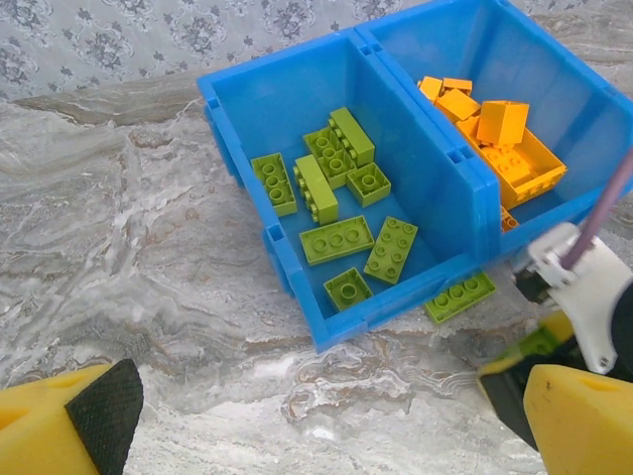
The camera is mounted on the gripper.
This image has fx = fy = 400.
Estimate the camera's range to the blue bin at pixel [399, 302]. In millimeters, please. That's 302 mm.
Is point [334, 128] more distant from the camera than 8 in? Yes
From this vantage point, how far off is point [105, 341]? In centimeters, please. About 35 cm.
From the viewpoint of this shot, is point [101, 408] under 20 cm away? Yes
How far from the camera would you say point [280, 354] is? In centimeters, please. Looks like 34 cm.
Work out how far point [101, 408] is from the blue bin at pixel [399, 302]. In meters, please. 0.25 m
